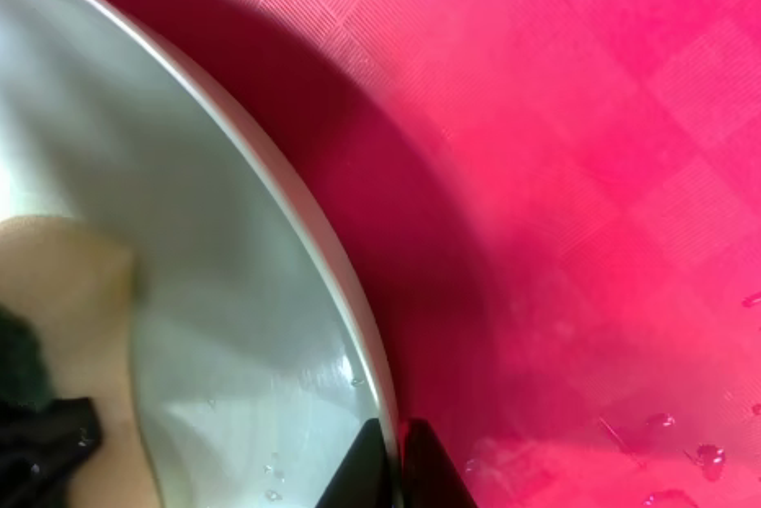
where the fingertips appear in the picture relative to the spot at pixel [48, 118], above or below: below
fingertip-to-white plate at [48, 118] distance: 9.6cm
